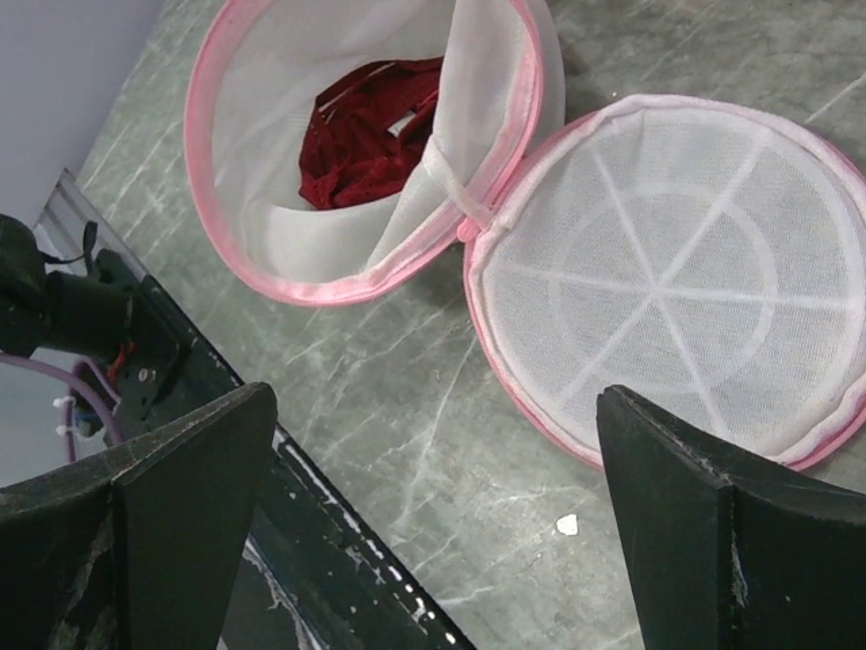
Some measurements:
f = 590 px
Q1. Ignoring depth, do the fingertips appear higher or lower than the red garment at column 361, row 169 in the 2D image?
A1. Lower.

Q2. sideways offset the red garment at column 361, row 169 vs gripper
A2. Left: 1.7 inches.

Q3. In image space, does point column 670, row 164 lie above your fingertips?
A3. Yes.

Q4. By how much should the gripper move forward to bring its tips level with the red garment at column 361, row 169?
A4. 6.3 inches.

